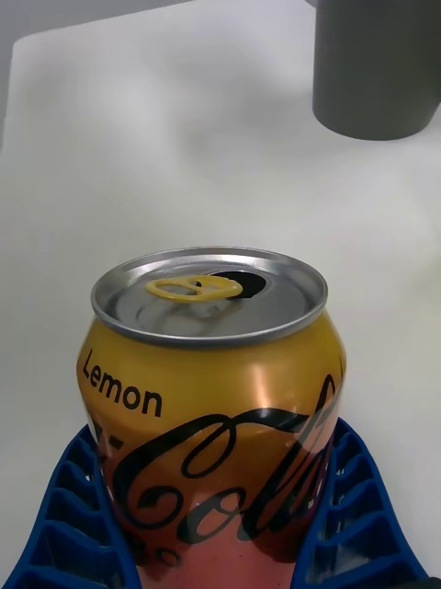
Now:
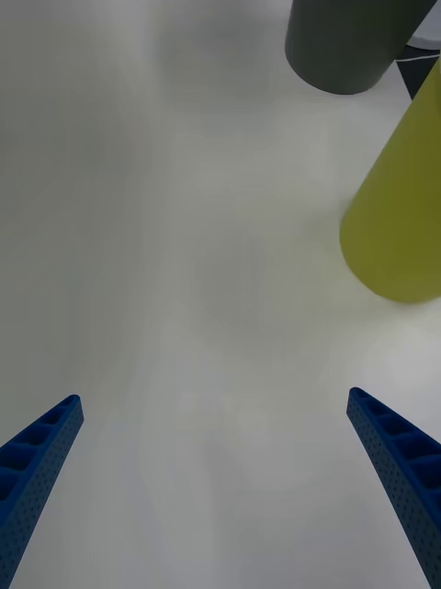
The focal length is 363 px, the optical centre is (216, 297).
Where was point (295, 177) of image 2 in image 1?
[373, 230]
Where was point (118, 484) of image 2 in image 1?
out of view
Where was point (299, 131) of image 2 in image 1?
[359, 182]
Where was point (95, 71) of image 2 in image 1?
[115, 173]
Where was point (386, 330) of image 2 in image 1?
out of view
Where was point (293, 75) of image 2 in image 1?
[331, 134]
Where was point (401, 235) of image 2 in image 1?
out of view
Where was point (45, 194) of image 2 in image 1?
[63, 306]
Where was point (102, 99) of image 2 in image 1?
[125, 196]
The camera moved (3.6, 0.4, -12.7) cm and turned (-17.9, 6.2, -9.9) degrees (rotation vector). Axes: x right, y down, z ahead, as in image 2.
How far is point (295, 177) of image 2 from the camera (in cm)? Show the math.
In image 1: (373, 230)
Lens distortion: small
Corrected for the turn = (373, 230) rotated by (17.9, -6.2, 9.9) degrees = (361, 136)
Shift in x = 361 - 295 = 66 px
Pixels from centre = 361 - 216 = 145 px
Depth = (focal length · move right - pixels from centre · move ahead) / shift = (363 · 3.6 - 145 · (-12.7)) / 66 = (1306.8 - (-1841.5)) / 66 = 3148.3 / 66 = 47.7 cm
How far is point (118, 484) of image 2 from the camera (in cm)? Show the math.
In image 1: out of view, so can't triangulate
Depth by eye ≈ 34.2 cm
